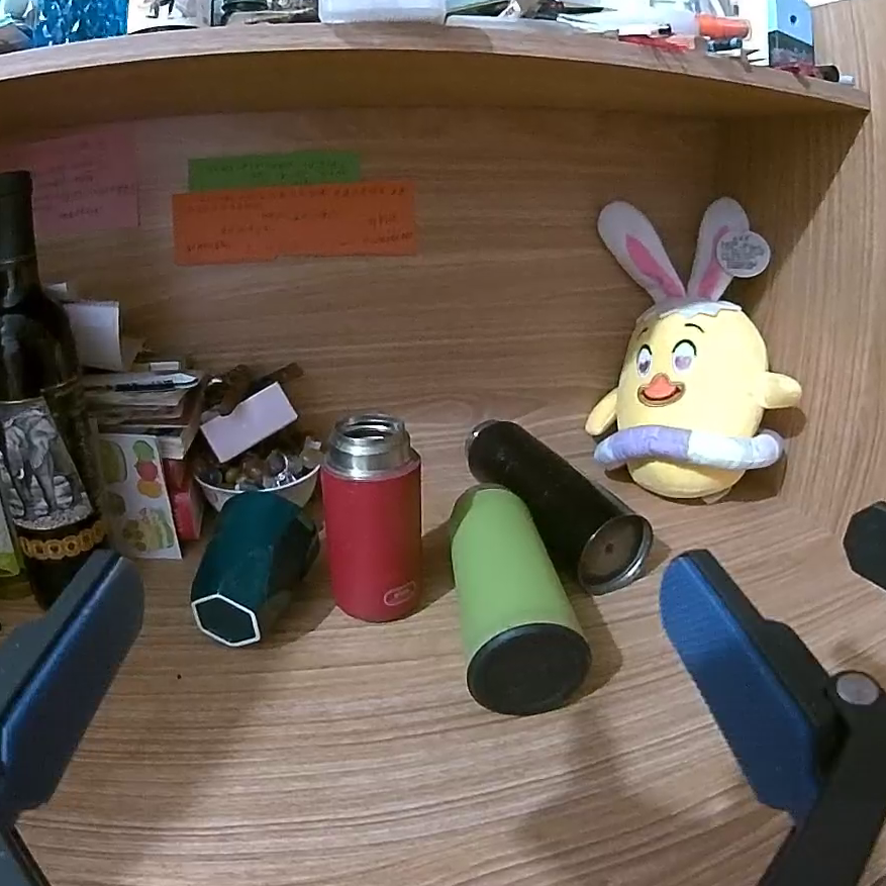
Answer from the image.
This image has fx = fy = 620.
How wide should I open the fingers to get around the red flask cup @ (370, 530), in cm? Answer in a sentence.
A grasp on the red flask cup @ (370, 530) requires a jaw opening of about 5.8 centimetres.

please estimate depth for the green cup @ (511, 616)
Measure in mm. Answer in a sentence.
The depth of the green cup @ (511, 616) is 288 millimetres.

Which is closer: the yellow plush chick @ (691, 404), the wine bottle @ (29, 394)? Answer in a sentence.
Out of the yellow plush chick @ (691, 404) and the wine bottle @ (29, 394), closest to the camera is the wine bottle.

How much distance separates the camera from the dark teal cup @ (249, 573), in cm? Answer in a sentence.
Looking through the camera, the dark teal cup @ (249, 573) is about 34.6 centimetres away.

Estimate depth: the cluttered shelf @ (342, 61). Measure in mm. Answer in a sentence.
The cluttered shelf @ (342, 61) has a depth from the camera of 307 millimetres.

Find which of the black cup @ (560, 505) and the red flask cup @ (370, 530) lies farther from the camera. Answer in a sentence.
Between the black cup @ (560, 505) and the red flask cup @ (370, 530), the more distant from the lens is the black cup.

